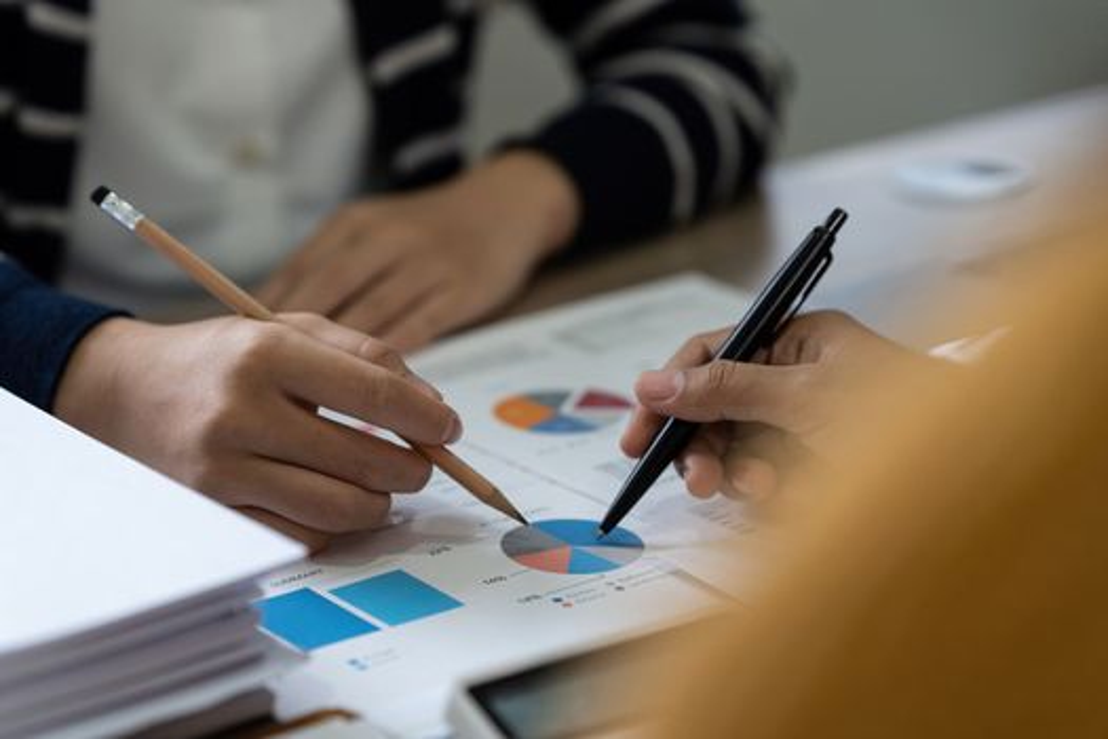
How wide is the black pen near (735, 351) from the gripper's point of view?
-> 9 mm
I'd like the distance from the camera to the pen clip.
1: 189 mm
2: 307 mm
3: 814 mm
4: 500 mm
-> 3
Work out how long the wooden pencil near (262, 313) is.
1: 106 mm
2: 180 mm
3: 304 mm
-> 2
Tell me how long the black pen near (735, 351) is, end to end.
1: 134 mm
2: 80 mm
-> 1
